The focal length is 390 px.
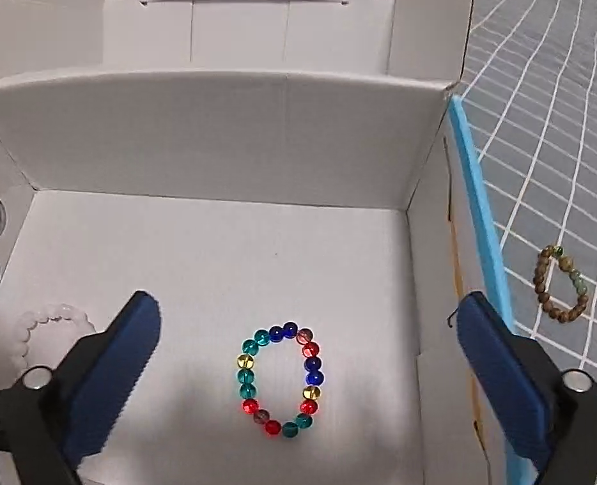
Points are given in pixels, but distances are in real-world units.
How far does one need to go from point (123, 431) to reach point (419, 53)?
346mm

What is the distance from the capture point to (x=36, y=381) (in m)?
0.065

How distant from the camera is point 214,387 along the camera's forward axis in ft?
0.766

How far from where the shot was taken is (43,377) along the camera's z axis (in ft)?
0.215

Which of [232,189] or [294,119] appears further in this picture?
[232,189]

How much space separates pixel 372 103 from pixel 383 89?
12 millimetres

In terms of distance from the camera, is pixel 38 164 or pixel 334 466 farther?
pixel 38 164

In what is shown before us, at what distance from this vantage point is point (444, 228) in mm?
206

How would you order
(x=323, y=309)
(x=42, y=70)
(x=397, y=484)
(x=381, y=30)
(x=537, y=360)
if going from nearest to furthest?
(x=537, y=360) < (x=397, y=484) < (x=323, y=309) < (x=42, y=70) < (x=381, y=30)

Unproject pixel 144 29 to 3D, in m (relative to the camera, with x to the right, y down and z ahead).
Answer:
(-0.183, -0.240, 0.382)

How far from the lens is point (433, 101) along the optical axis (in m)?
0.203

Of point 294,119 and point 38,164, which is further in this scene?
point 38,164

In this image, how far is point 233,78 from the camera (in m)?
0.200

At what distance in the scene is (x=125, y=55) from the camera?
1.291 feet

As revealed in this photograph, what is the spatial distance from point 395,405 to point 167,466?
14.7cm

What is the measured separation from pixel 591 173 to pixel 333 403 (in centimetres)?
35.2

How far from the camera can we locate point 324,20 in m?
0.378

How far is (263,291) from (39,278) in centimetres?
18.1

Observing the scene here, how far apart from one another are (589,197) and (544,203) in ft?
0.219

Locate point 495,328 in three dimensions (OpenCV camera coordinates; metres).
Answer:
(0.047, 0.022, 0.085)

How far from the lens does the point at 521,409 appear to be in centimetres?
6.7

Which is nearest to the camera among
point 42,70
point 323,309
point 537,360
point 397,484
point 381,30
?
point 537,360

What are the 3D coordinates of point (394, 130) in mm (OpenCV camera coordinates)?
(57, -67, 225)
